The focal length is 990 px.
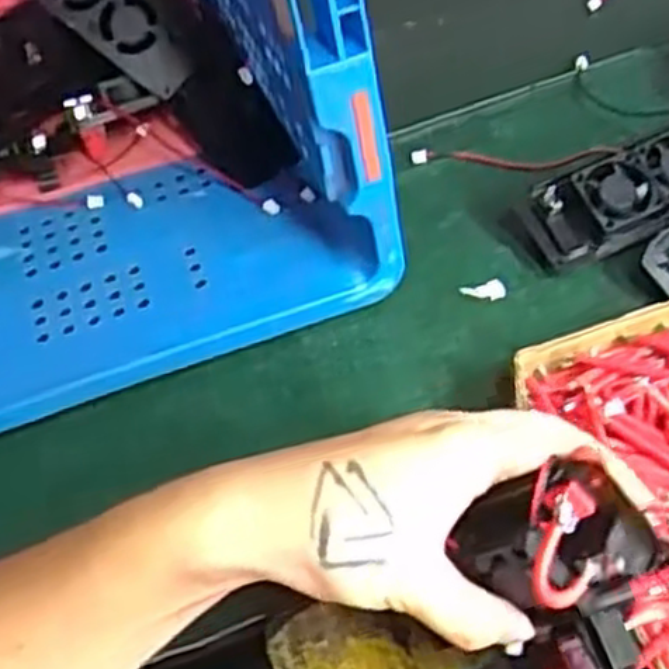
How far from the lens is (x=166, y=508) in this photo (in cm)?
35.4

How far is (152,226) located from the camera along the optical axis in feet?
2.041

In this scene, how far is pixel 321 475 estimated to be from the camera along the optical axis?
0.346 metres

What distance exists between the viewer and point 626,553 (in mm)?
335

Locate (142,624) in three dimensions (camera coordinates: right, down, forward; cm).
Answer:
(-7.0, 10.5, 35.8)

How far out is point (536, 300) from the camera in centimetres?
56.4

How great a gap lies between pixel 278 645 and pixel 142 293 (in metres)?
0.227

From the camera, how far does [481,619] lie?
0.352 m

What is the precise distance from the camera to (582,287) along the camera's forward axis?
56.0 centimetres

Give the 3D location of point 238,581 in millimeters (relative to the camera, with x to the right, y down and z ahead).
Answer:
(-34, 88, 352)

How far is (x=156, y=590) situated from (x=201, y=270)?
26.8 centimetres

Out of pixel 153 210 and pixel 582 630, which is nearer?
pixel 582 630

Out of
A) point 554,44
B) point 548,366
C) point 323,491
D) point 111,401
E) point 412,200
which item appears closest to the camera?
point 323,491

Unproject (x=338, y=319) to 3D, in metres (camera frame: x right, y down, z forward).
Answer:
(0.002, -0.008, 0.570)

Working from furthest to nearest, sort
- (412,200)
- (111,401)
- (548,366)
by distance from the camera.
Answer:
(412,200)
(111,401)
(548,366)

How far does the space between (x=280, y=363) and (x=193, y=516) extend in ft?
0.742

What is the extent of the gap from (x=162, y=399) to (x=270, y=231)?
0.121 metres

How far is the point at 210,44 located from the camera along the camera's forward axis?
654mm

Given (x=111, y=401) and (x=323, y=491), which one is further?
(x=111, y=401)

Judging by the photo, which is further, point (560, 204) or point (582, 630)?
point (560, 204)

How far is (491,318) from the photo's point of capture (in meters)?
0.561

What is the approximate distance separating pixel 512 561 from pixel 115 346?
29.1 cm

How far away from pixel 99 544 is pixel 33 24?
1.437 ft
